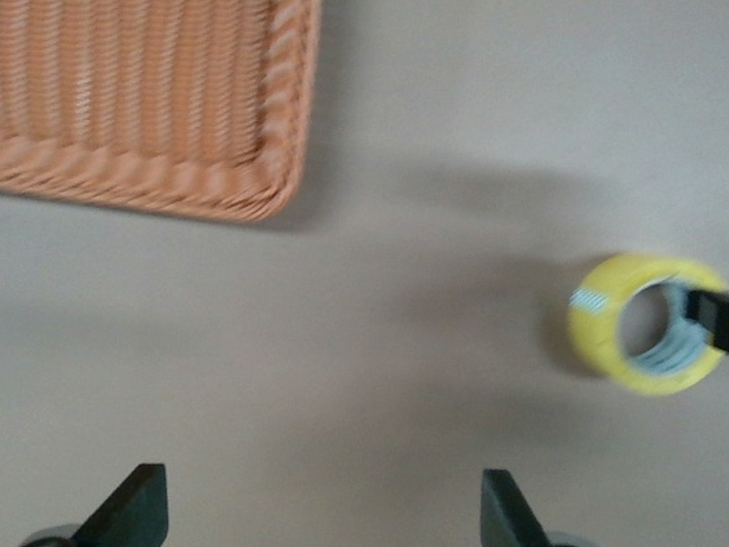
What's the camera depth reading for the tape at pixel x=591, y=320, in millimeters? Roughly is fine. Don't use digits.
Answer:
four hundred twenty-five millimetres
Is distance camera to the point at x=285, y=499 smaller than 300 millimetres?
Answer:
no
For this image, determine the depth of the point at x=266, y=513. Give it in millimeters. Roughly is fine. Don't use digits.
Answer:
four hundred sixty-nine millimetres
